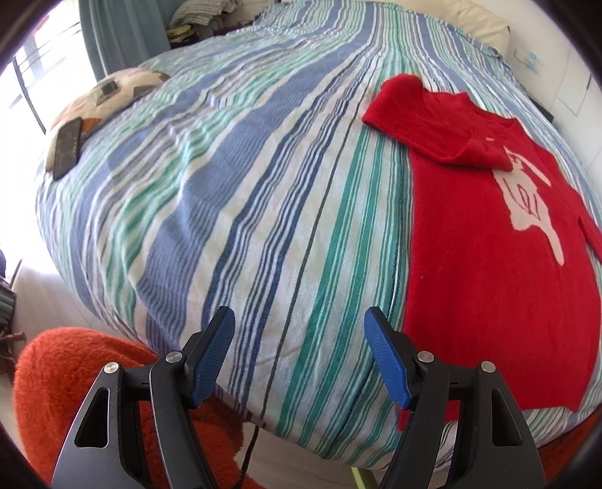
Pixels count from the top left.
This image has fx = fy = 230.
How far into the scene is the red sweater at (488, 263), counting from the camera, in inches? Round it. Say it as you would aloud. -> five inches
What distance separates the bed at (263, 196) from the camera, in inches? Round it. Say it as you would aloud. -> seven inches
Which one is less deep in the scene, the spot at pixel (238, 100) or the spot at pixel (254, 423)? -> the spot at pixel (254, 423)
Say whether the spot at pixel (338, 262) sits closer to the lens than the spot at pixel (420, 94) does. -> yes
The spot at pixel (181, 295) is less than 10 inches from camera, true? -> yes
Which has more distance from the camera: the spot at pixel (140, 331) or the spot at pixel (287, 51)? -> the spot at pixel (287, 51)
